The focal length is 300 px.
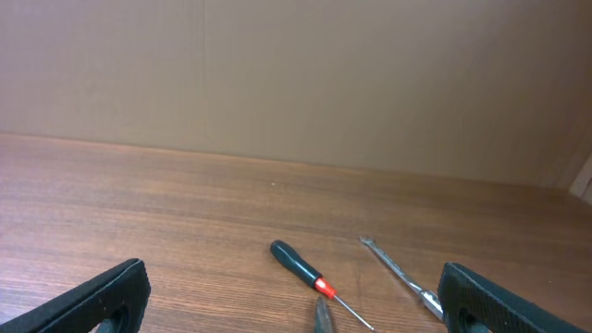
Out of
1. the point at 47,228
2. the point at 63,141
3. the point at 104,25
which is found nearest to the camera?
the point at 47,228

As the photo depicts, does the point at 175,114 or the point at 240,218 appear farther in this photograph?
the point at 175,114

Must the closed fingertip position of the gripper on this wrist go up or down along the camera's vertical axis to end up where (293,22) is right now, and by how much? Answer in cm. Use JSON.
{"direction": "up", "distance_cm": 28.7}

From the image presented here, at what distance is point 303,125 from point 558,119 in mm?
488

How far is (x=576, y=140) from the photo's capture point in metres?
0.584

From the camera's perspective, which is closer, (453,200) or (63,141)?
(453,200)

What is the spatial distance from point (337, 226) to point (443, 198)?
0.238m

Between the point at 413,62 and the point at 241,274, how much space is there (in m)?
0.463

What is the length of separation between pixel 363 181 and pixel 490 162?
0.275 m

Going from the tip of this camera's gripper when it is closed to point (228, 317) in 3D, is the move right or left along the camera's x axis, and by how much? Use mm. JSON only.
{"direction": "left", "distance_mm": 64}

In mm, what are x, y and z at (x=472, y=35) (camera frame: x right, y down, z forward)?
(312, -227, 519)

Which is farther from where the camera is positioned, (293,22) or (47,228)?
(293,22)

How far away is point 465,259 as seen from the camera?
0.398m

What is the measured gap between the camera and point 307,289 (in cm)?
33.2

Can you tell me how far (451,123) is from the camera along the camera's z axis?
1.924ft

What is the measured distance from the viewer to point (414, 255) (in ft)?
1.305

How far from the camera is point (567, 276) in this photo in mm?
386

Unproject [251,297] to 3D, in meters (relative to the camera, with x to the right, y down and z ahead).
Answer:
(-0.045, 0.139, 0.316)

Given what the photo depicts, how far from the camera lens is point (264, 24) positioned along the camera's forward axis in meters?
0.532

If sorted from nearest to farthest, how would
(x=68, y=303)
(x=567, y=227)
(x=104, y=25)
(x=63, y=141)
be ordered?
(x=68, y=303)
(x=567, y=227)
(x=104, y=25)
(x=63, y=141)

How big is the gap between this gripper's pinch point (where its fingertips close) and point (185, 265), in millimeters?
296

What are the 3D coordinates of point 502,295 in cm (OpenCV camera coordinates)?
(4.9, 3.1, 7.0)

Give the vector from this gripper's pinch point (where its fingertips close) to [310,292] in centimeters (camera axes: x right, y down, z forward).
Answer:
(1.9, 10.5, 23.4)

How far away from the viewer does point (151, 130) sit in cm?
63.3

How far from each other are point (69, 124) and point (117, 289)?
2.360 feet

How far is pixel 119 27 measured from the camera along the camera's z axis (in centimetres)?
54.8

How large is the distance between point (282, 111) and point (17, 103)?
56.2 cm
